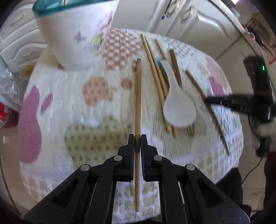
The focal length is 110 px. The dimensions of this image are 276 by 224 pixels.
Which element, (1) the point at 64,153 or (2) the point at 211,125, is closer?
(1) the point at 64,153

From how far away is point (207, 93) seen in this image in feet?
0.701

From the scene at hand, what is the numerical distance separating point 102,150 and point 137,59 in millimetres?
165

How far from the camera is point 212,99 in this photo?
17.6 cm

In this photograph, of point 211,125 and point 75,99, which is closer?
point 75,99

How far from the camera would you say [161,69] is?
185 mm

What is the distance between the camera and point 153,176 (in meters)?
0.064

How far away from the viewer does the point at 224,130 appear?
0.639 feet

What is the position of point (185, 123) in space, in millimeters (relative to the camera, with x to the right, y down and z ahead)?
(73, 17, 147)

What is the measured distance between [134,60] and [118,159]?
0.171 meters

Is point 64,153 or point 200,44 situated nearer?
point 64,153

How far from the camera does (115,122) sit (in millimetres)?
138

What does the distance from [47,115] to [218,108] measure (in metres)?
0.347

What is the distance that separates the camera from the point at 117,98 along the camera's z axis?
150 mm

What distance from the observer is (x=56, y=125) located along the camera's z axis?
0.114m

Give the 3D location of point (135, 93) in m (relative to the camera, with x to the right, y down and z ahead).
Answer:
(-0.002, -0.029, 0.159)

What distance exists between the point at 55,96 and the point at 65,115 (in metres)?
0.039
